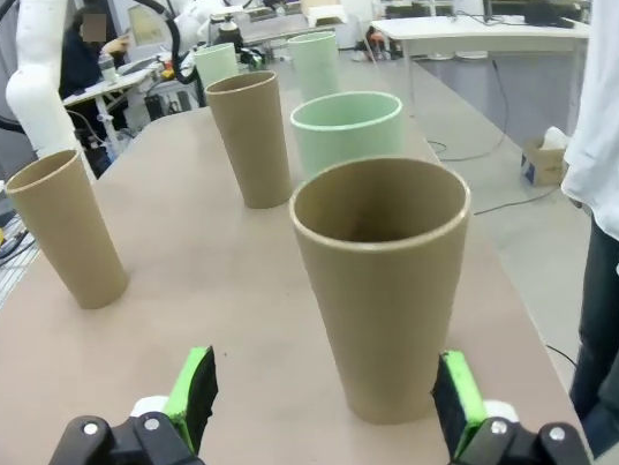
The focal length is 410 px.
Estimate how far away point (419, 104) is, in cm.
345.1
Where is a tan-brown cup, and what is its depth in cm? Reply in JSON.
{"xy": [51, 194], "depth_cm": 32.7}
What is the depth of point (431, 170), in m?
0.211
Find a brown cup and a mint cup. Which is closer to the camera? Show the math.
Brown cup: pixel (246, 100), depth: about 43.5 cm
Mint cup: pixel (374, 133), depth: about 27.6 cm
Depths: 27.6 < 43.5
Closer: mint cup
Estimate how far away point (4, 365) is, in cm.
35.3
